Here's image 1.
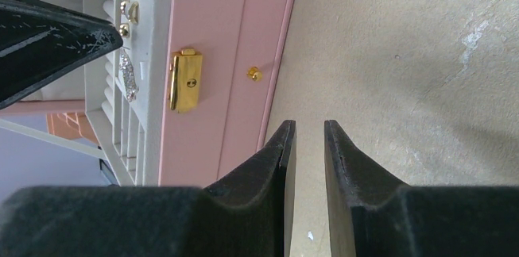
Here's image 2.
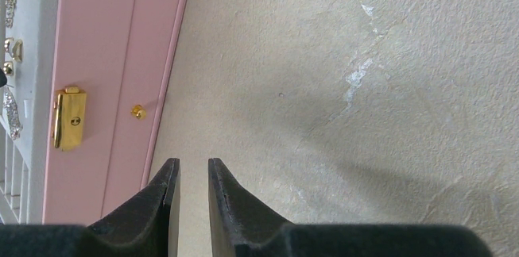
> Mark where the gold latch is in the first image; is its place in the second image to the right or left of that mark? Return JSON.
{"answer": "left"}
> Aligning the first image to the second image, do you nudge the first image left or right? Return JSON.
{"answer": "left"}
